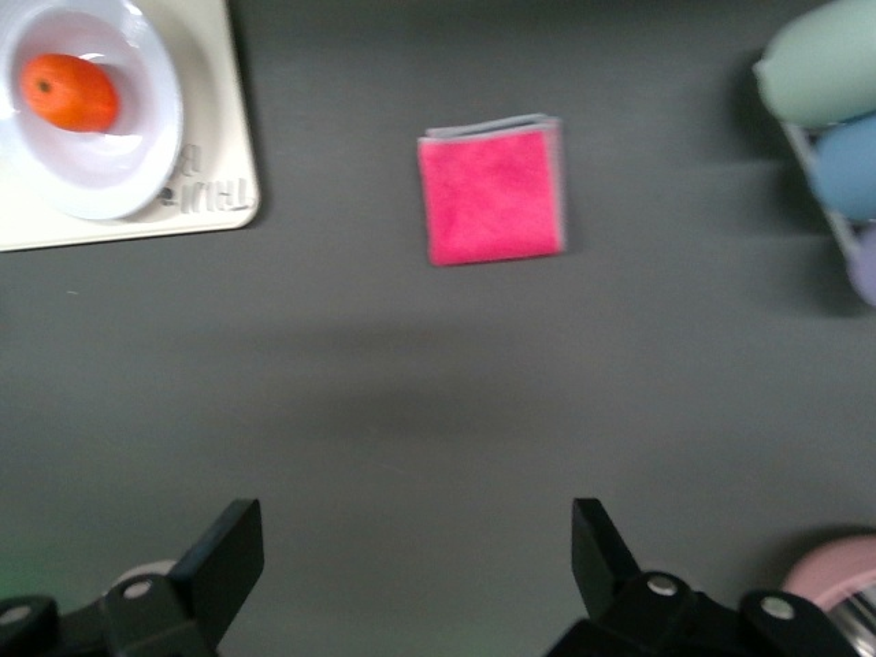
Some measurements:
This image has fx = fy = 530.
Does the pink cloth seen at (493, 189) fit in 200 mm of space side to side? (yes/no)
Yes
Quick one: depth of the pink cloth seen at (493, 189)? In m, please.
I'd say 0.468 m.
